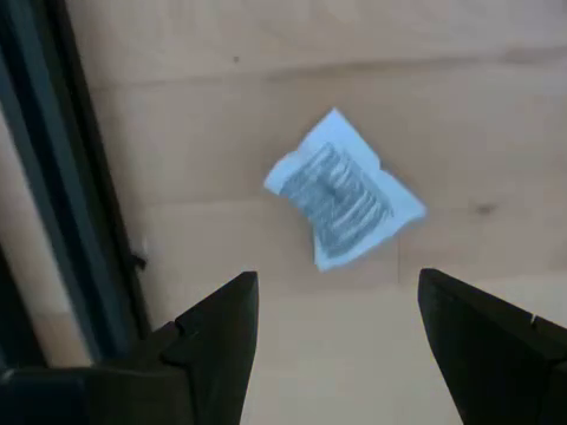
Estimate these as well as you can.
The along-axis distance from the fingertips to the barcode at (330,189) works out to 4 centimetres.
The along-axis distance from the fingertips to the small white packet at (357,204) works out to 4 centimetres.
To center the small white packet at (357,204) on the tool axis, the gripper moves 1 centimetre right and 1 centimetre up.
